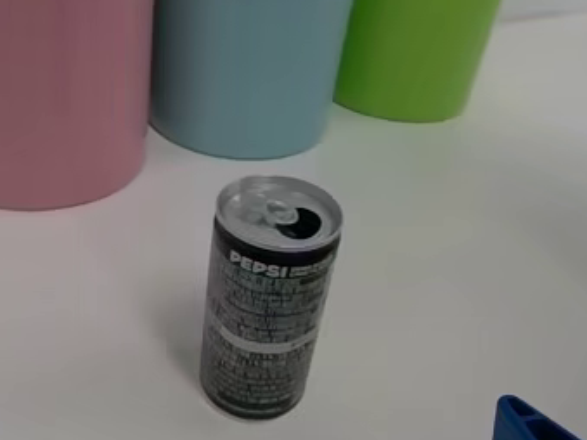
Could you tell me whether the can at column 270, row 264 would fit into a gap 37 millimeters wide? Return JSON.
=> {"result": false}
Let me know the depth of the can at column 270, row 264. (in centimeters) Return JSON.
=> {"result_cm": 26}
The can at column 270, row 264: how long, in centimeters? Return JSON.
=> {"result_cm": 11}
